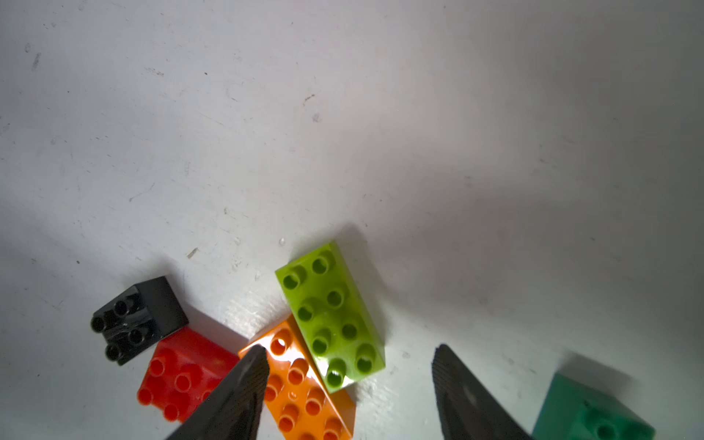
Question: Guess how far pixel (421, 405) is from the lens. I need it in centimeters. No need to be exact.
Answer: ~14 centimeters

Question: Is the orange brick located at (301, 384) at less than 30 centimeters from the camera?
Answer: yep

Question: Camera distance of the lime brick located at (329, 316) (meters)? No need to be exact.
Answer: ~0.12 meters

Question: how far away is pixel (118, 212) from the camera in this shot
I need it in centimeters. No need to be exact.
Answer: ~15 centimeters

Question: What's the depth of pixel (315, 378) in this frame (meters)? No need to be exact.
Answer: ~0.12 meters

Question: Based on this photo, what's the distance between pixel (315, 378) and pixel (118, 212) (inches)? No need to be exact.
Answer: ~6 inches

